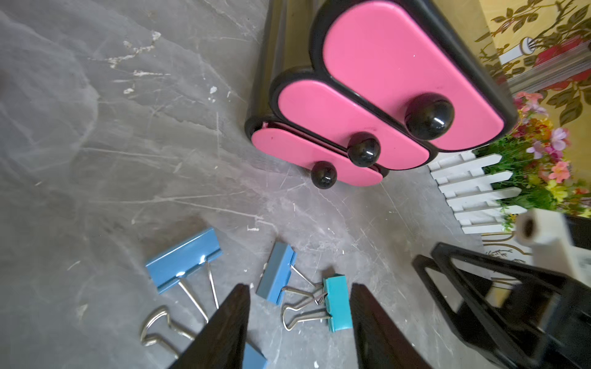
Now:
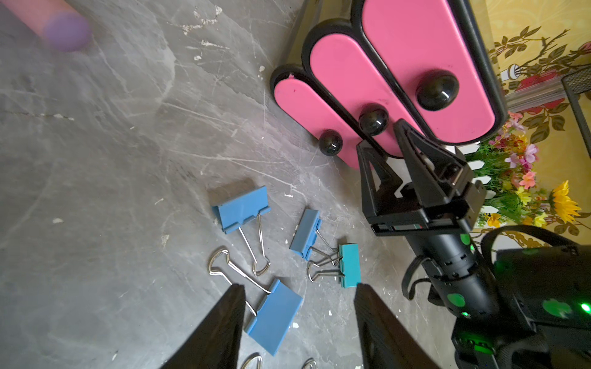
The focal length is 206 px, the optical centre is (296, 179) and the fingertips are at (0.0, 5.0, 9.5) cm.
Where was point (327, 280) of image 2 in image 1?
[310, 324]
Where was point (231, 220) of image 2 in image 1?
[167, 275]
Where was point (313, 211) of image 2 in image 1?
[283, 245]
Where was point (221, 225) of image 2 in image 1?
[154, 283]
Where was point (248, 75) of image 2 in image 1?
[195, 99]
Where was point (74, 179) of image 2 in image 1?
out of view
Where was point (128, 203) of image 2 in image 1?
[30, 274]
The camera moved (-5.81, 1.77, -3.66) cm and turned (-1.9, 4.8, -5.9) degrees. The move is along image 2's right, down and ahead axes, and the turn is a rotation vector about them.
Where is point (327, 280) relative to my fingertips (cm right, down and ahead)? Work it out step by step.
Same point in image 1: (310, 324)
Lens distortion: small
Without the rotation = (310, 324) rotated by (1.9, -4.8, 5.9) degrees = (278, 314)
Disparity in x = 278 - 327 = -49 px
Pixels from centre = 278 - 296 = -18 px
Depth = (focal length × move right - pixels from centre × move ahead) / disparity = (206 × (-5.81) - (-18) × (-3.66)) / (-49) = (-1196.86 - 65.88) / (-49) = -1262.74 / (-49) = 25.8 cm
Right of the camera ≈ 3.8 cm
Down from the camera ≈ 12.0 cm
From the fingertips = (right, down, depth) - fingertips = (3.8, 12.0, 25.8) - (0.0, 5.0, 9.5) = (3.8, 7.0, 16.3) cm
Would the fingertips close on that exact spot? no
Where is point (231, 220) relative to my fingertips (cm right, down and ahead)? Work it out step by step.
Same point in image 1: (167, 275)
Lens distortion: small
Without the rotation = (167, 275) rotated by (1.9, -4.8, 5.9) degrees = (134, 257)
Disparity in x = 134 - 231 = -97 px
Pixels from centre = 134 - 296 = -162 px
Depth = (focal length × move right - pixels from centre × move ahead) / disparity = (206 × (-5.81) - (-162) × (-3.66)) / (-97) = (-1196.86 - 592.92) / (-97) = -1789.78 / (-97) = 18.5 cm
Right of the camera ≈ -5.9 cm
Down from the camera ≈ 3.4 cm
From the fingertips = (right, down, depth) - fingertips = (-5.9, 3.4, 18.5) - (0.0, 5.0, 9.5) = (-5.9, -1.6, 9.0) cm
Would the fingertips close on that exact spot? no
